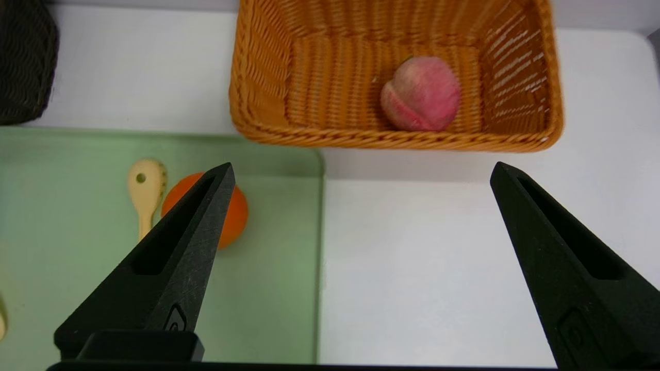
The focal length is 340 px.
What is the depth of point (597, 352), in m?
0.068
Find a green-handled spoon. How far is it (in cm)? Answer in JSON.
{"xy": [145, 187], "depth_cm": 33.4}
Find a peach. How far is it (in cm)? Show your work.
Position in the image: (421, 94)
Edge pixels: (380, 94), (461, 94)
Span in pixels = 461 - 380 = 81 px
True span: about 7.5 cm
Depth = focal length * true span / span in pixels = 340 * 7.5 / 81 = 31.5 cm
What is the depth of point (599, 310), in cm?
6.7
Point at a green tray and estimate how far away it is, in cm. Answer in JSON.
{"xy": [67, 248], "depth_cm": 33.7}
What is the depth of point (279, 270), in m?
0.339
